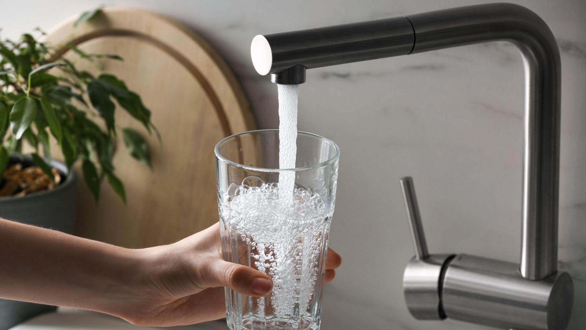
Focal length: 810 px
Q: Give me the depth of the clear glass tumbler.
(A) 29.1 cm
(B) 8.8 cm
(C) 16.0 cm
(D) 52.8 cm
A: D
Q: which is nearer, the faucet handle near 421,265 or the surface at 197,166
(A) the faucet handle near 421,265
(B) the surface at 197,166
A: A
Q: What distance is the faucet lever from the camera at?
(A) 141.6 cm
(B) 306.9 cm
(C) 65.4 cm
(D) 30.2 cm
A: C
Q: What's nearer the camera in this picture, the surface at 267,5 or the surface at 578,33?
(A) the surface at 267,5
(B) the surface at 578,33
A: B
